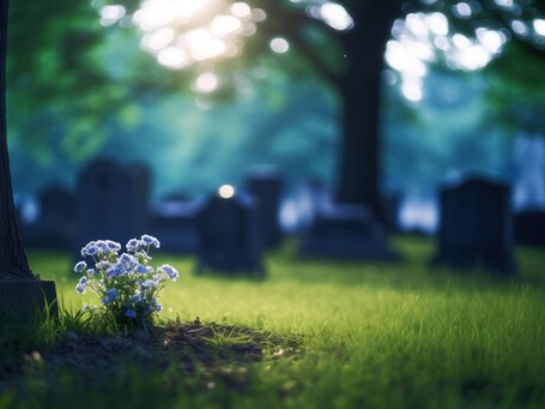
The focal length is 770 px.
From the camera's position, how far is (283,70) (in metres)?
28.7

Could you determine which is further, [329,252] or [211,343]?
[329,252]

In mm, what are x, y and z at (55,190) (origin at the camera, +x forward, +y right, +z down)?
(22321, -6329, -420)

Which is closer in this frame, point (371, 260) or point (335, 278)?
point (335, 278)

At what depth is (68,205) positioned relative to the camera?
22321 millimetres

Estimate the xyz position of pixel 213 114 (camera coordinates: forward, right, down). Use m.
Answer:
(56.12, -4.28, -6.54)

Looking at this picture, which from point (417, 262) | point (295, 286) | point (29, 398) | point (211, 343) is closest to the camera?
point (29, 398)

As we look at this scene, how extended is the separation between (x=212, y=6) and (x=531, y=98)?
1513 centimetres

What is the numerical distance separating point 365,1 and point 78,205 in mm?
11227

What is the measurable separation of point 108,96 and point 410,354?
75.2 ft

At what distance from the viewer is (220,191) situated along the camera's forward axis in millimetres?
15104

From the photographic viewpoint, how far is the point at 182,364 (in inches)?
185

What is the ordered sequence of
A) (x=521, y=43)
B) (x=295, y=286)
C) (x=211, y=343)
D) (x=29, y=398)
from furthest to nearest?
(x=521, y=43) → (x=295, y=286) → (x=211, y=343) → (x=29, y=398)

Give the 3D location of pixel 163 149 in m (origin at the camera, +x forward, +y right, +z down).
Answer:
(58.43, -8.28, -4.19)

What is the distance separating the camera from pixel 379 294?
8288mm

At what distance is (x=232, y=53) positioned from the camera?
23.9 meters

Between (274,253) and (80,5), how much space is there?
8.19m

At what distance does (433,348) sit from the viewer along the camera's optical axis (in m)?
5.11

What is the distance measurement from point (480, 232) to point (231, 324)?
32.5ft

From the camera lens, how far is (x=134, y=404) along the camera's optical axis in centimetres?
379

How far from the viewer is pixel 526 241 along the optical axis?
21635mm

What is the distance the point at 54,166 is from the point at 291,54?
1057 inches

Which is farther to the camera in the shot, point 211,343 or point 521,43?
point 521,43
